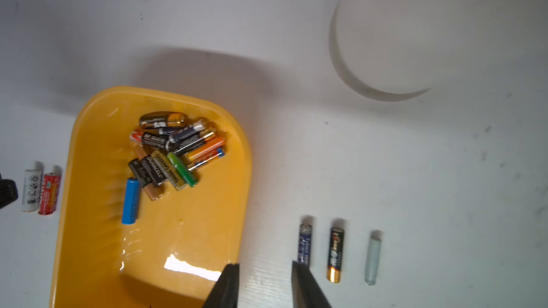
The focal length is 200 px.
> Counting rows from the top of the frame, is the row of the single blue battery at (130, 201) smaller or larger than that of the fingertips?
smaller
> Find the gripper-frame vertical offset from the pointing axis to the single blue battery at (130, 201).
down: 2.2 in
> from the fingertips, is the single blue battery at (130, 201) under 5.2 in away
no
